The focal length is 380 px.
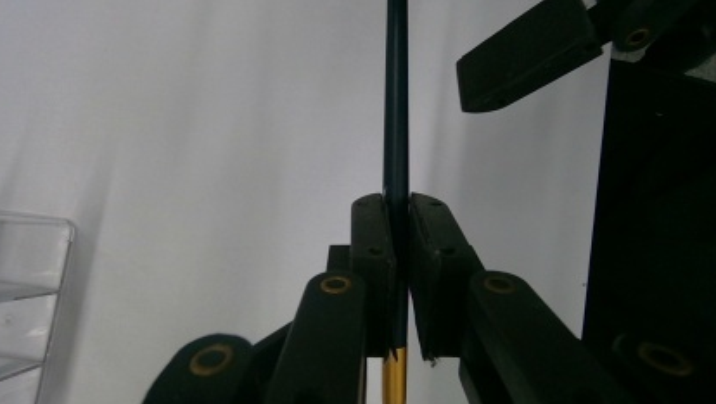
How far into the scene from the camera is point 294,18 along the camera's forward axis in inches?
9.31

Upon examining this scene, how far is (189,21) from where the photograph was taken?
239mm

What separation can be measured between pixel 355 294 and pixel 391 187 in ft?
0.101

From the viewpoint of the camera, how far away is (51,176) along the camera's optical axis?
0.760ft

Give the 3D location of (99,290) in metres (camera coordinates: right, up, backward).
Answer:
(-0.155, -0.053, -0.223)

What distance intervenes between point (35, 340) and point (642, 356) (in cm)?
28.4

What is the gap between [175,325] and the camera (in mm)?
219

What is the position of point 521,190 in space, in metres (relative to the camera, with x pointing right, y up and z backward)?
(0.095, 0.007, -0.219)

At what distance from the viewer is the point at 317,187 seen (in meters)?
0.224

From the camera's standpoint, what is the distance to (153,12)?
241 millimetres

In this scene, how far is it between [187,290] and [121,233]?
54 mm

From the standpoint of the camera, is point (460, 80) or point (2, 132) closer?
point (460, 80)

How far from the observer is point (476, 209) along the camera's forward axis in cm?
21.9

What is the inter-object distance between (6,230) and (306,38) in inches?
8.53

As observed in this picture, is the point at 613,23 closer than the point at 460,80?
Yes

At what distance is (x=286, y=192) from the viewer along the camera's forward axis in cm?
22.5

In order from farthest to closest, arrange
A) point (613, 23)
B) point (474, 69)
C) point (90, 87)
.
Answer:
point (90, 87) > point (474, 69) > point (613, 23)
